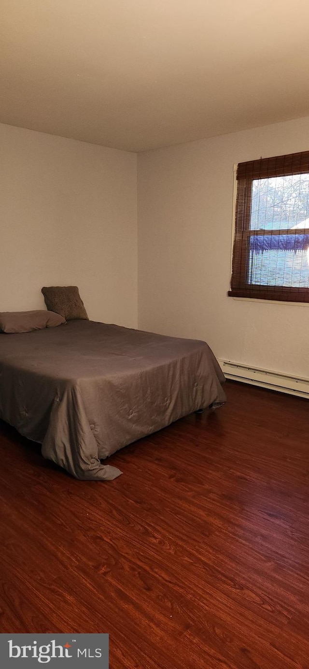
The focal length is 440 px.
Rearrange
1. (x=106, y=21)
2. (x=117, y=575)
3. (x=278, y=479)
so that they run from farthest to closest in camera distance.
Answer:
(x=278, y=479), (x=106, y=21), (x=117, y=575)

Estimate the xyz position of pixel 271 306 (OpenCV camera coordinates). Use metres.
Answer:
(1.07, -0.26, 4.01)

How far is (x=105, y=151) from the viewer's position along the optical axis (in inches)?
185

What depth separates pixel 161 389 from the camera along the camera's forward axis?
296cm

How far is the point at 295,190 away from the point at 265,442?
6.96 ft

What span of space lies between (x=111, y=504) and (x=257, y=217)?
2.85m

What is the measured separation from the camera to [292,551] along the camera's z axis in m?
1.93

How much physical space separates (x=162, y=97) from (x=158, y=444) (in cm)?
246

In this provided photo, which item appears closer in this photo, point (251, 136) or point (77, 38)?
point (77, 38)

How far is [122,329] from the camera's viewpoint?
3.89 meters

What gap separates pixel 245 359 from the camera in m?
4.30

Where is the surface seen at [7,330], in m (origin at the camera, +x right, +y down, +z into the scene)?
(-1.22, -0.03, 3.62)

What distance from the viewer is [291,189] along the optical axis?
372cm

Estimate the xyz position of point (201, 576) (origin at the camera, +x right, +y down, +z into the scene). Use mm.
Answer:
(191, 979, 1779)

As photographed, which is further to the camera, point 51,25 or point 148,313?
point 148,313

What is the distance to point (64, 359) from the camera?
9.42 feet

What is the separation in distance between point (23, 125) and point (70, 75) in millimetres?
1295

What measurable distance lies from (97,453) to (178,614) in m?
1.05

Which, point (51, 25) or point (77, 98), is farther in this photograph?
point (77, 98)

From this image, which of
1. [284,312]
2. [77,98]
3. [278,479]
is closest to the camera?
[278,479]

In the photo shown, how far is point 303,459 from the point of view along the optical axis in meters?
2.79

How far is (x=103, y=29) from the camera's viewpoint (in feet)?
7.27

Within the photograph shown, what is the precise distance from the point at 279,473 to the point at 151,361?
106cm
